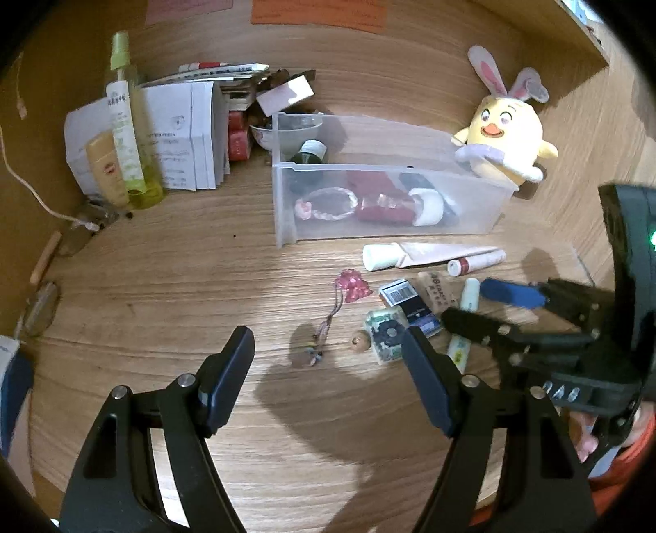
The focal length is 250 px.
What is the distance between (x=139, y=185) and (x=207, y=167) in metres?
0.087

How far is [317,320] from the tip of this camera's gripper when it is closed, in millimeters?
41

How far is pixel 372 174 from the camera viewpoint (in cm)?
17.9

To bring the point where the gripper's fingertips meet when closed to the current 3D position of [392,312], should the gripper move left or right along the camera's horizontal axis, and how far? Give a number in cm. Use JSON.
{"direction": "right", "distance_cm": 4.5}

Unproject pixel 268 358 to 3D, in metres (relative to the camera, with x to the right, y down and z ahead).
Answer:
(-0.037, 0.059, 0.148)

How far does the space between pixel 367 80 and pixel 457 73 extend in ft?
0.598

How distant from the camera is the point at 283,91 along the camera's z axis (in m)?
0.274

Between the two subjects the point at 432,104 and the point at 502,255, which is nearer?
the point at 502,255

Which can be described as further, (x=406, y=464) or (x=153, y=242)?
(x=153, y=242)

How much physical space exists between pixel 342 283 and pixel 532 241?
0.304 m

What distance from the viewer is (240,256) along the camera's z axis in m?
0.204

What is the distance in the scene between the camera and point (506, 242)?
10.36 inches

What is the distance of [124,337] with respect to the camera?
137 millimetres

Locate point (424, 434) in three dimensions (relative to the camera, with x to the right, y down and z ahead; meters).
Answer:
(0.059, 0.103, 0.119)

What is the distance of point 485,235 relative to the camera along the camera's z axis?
26.7 cm

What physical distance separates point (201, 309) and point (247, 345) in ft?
0.280

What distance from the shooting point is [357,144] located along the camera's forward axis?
12.34 inches

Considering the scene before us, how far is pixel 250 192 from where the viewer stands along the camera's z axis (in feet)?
0.896

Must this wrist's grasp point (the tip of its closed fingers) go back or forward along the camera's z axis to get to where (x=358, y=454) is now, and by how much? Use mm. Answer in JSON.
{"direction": "back", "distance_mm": 20}

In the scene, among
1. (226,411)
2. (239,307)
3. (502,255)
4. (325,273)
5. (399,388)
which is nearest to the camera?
(226,411)

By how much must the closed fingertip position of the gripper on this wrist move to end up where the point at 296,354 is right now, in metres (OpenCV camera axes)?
(-0.019, 0.022, 0.022)

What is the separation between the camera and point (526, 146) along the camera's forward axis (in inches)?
11.18

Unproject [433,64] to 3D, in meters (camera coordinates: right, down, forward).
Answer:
(0.187, -0.356, 0.311)

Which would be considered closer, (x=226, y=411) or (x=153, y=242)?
(x=226, y=411)

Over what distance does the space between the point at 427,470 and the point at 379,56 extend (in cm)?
50.4

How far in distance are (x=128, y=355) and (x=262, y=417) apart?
4.25 inches

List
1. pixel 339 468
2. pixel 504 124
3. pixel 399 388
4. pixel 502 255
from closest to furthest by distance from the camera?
pixel 339 468
pixel 399 388
pixel 502 255
pixel 504 124
